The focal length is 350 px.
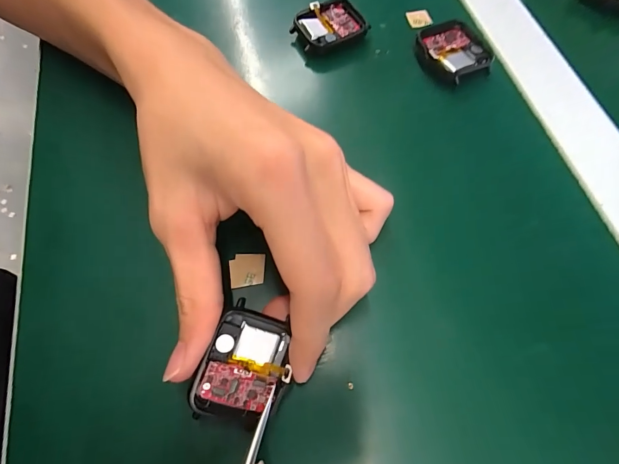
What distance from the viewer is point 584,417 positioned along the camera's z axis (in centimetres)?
18.8

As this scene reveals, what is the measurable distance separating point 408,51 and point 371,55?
0.02m

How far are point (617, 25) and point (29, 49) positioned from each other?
1.67 m

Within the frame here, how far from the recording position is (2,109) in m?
1.19

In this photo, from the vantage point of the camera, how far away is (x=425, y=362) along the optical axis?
0.820 ft

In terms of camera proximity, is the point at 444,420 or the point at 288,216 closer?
the point at 288,216

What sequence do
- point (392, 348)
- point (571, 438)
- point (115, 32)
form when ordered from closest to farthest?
point (115, 32), point (571, 438), point (392, 348)

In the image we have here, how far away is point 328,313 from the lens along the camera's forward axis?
12.9 centimetres

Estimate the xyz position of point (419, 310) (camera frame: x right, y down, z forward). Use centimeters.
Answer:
(8.0, 5.8, 25.7)

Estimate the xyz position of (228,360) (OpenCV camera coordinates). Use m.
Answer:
(-0.033, 0.053, 0.144)

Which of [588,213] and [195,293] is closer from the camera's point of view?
[195,293]

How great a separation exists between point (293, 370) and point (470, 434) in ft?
0.50

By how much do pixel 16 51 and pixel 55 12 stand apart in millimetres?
1456

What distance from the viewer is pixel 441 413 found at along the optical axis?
0.772ft

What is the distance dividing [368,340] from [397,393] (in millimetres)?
41

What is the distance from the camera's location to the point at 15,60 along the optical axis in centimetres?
122.9

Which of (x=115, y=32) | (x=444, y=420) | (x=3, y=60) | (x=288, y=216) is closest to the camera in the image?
(x=288, y=216)

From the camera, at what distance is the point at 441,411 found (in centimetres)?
23.6

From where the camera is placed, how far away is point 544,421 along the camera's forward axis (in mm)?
201

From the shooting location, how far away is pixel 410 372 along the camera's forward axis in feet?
0.82

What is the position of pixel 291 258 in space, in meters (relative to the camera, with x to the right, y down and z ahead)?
(-0.006, 0.009, 0.121)

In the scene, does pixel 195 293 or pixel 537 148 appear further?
pixel 537 148
